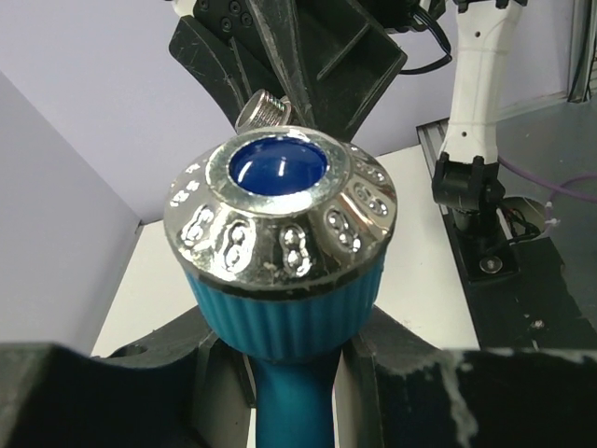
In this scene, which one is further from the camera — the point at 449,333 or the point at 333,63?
the point at 449,333

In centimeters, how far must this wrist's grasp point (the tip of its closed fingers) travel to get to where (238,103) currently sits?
9.5

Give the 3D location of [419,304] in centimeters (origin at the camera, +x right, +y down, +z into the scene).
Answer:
(17.8, 11.9, 58.9)

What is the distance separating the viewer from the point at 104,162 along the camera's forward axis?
961mm

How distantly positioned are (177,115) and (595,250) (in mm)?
786

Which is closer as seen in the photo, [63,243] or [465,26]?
[465,26]

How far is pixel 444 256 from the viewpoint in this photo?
628 mm

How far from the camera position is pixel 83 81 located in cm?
82.1

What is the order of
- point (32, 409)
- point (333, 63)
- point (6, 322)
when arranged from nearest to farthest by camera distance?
1. point (32, 409)
2. point (333, 63)
3. point (6, 322)

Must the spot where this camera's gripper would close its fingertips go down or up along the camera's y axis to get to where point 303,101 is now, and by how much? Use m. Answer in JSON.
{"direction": "up", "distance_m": 0.065}

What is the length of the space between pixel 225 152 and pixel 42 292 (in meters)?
0.848

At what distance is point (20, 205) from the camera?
2.531 feet

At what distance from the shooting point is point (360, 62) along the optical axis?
186 mm

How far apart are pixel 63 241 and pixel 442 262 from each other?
2.441ft

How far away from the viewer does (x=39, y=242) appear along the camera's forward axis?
31.20 inches

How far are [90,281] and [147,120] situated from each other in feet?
1.211

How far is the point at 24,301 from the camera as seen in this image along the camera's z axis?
738mm

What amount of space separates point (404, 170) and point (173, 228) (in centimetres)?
76.7

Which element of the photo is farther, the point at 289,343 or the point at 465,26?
the point at 465,26

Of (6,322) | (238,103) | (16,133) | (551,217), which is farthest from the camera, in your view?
(16,133)

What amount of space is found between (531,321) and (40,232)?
862mm

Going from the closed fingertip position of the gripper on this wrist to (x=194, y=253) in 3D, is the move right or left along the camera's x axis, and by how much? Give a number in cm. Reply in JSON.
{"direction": "left", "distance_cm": 1.8}

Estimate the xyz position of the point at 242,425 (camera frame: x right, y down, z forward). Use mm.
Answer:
(-13, 49, 98)

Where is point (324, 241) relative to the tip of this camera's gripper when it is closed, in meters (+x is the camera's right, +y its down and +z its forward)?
(0.005, -0.015, -0.079)

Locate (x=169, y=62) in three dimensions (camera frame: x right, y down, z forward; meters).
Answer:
(-0.248, -0.312, 0.787)

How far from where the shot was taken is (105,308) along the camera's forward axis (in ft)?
2.977

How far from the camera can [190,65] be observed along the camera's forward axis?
0.708ft
